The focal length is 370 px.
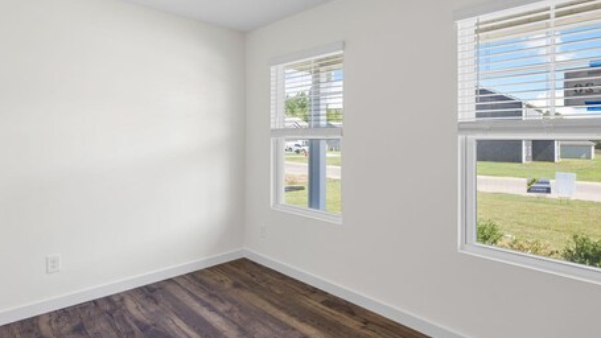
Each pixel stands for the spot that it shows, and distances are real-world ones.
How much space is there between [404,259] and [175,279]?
206 cm

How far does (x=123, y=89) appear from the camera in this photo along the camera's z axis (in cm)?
299

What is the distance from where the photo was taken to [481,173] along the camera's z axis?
2380 millimetres

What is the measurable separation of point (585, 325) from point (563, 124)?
1014 mm

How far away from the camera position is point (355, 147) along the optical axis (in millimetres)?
2912

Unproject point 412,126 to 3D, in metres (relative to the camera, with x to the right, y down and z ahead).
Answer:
(0.76, -0.30, 2.55)

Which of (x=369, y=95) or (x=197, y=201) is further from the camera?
(x=197, y=201)

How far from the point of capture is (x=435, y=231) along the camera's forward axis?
247cm

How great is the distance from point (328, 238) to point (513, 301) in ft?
4.59

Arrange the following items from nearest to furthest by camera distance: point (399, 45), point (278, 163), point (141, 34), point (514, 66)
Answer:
point (514, 66), point (399, 45), point (141, 34), point (278, 163)

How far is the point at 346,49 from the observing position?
293 cm

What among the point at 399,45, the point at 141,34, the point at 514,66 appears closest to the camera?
the point at 514,66

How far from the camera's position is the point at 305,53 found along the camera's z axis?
10.6ft

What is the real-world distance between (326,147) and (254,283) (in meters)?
1.40

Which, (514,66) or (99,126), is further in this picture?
(99,126)

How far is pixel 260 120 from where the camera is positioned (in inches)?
148

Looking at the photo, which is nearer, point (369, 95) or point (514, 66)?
point (514, 66)

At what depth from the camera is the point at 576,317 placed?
6.48 feet

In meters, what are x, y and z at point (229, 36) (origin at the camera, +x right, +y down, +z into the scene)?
(-0.76, -1.40, 3.74)

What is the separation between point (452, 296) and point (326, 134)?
153 cm

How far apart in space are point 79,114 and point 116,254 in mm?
1193

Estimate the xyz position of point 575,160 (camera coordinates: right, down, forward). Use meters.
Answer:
(1.49, -0.05, 2.08)

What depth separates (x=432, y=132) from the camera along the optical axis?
2450mm
